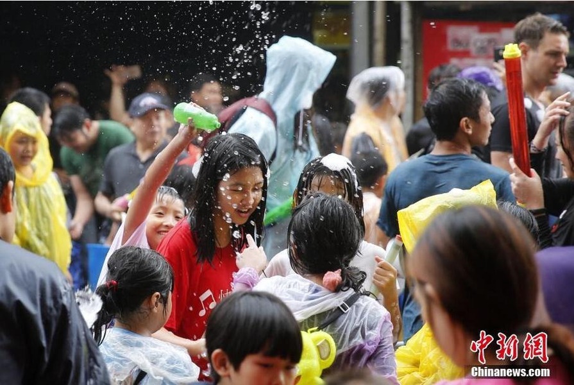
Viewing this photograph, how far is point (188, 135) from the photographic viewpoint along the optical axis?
303 inches

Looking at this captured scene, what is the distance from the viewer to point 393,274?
6.88 m

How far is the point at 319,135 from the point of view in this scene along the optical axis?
567 inches

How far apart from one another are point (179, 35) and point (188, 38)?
0.08 m

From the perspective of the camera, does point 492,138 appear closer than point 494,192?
No

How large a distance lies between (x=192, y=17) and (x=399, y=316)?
8.29 meters

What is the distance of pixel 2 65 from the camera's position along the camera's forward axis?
17.8 metres

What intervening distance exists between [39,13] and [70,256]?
3.29m

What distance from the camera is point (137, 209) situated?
7.70 meters

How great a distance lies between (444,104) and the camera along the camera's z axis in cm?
945

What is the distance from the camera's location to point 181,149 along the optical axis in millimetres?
7684

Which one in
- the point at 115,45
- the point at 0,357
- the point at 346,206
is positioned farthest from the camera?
the point at 115,45

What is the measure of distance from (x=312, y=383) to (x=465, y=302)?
75.6 inches

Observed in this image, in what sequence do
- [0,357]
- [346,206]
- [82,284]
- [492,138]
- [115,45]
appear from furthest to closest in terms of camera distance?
[115,45], [82,284], [492,138], [346,206], [0,357]

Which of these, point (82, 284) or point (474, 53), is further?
point (474, 53)

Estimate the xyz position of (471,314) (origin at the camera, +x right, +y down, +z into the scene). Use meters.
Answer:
(0.38, 0.25, 3.66)

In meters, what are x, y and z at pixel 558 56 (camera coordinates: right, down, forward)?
(1.74, -0.87, 11.51)

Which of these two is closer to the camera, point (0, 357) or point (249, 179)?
point (0, 357)

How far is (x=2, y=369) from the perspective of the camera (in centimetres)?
453

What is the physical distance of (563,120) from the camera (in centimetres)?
814

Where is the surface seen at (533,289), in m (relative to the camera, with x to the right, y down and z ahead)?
(0.51, 0.20, 3.70)

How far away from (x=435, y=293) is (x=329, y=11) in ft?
45.7

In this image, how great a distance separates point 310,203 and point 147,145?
8.29 m
